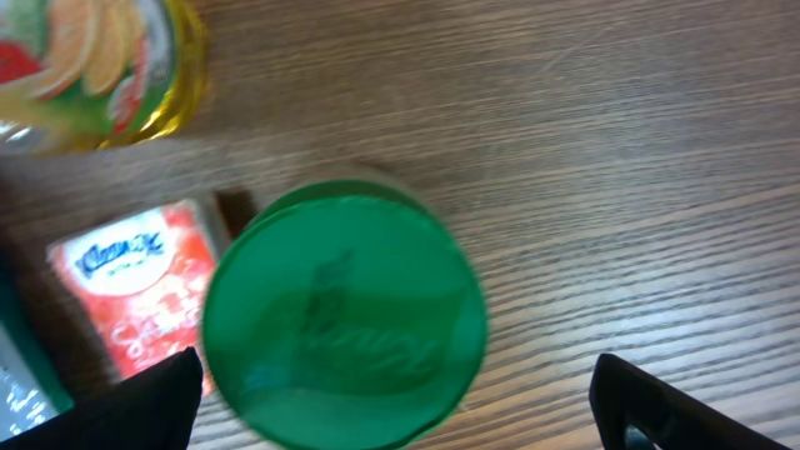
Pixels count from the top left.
the green lid at pixel x=345, y=318 fingertip range (millimetres): 18
distance, fingertips to the red pack at pixel x=134, y=266 (millimetres): 103
